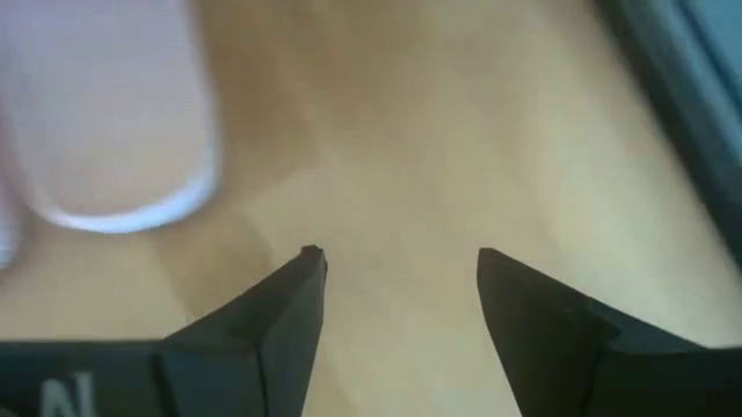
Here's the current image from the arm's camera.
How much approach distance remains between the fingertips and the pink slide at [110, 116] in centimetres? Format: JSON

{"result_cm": 8.6}

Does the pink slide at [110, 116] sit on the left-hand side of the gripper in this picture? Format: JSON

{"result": true}

